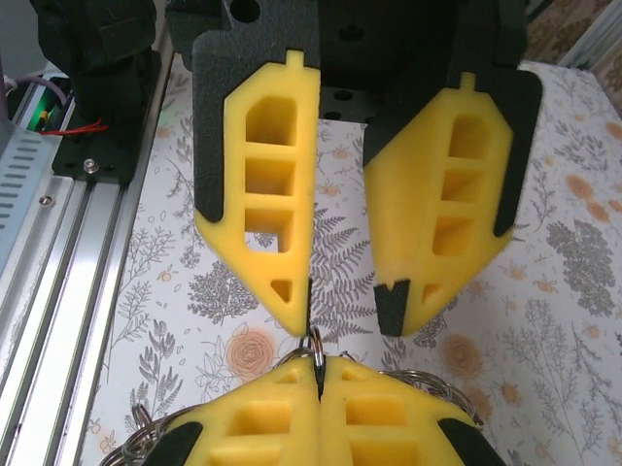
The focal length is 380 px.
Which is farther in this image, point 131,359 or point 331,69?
point 131,359

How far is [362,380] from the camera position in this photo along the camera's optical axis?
77mm

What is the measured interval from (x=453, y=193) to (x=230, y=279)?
0.276 m

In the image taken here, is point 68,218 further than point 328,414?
Yes

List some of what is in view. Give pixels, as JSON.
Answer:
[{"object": "keyring", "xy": [313, 342]}]

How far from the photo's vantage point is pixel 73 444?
10.33 inches

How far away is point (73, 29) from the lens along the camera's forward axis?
0.293 meters

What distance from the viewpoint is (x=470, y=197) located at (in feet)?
0.310

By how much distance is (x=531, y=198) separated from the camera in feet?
1.578

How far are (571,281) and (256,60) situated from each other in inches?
18.59

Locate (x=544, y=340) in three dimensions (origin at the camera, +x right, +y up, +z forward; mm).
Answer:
(234, -109, 380)

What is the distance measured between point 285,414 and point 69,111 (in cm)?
45.4

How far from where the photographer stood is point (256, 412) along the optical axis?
0.072 metres

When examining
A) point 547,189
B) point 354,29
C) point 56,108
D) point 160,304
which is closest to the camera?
point 354,29

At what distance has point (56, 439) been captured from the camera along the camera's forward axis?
26.2 centimetres

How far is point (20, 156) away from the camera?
36.4 cm

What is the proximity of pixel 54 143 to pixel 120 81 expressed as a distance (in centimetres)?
9.6

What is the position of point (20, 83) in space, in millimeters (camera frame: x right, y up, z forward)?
(-317, 161, 407)
